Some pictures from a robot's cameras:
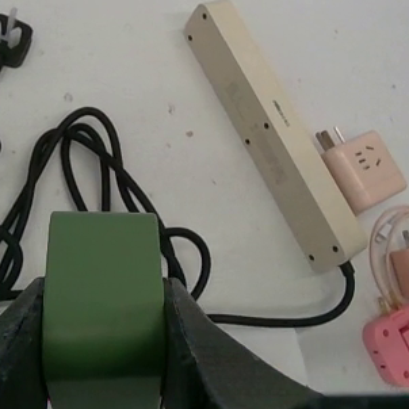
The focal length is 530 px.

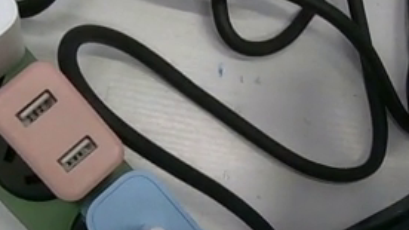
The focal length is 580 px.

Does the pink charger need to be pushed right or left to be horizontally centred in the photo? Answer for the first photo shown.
left
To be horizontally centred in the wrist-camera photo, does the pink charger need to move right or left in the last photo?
right
